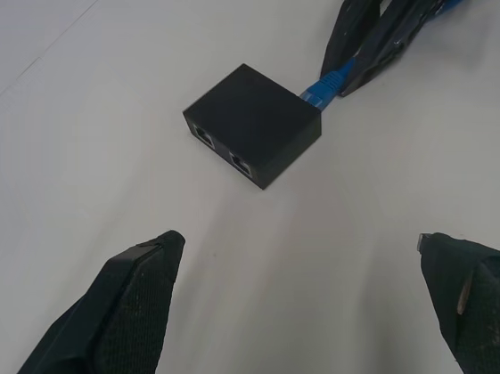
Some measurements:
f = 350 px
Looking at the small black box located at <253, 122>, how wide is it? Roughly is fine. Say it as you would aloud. Six centimetres
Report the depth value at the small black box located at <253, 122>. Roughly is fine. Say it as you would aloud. Seventeen centimetres
